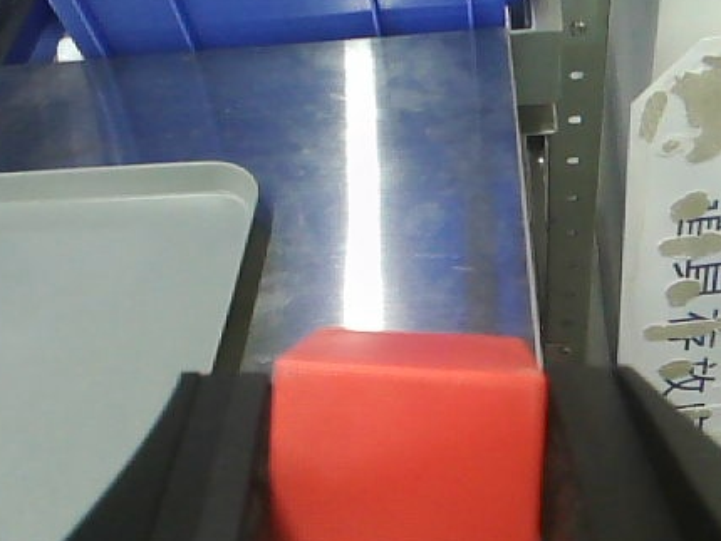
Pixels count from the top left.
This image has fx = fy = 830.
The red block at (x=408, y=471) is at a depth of 10.2 centimetres.
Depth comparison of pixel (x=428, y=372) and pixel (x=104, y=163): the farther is pixel (x=104, y=163).
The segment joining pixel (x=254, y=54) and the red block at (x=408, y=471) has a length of 50.6 centimetres.
